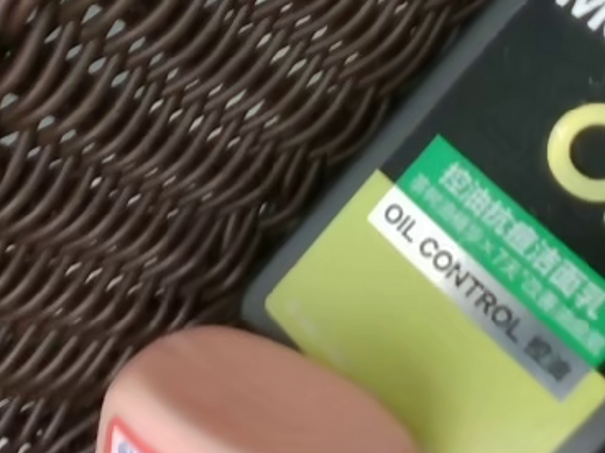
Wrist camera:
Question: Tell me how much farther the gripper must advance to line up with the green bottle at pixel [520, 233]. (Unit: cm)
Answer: 3.9 centimetres.

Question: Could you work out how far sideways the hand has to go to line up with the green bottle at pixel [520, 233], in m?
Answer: Right 0.036 metres.

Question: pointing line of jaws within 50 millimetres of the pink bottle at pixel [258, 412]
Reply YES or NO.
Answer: YES.

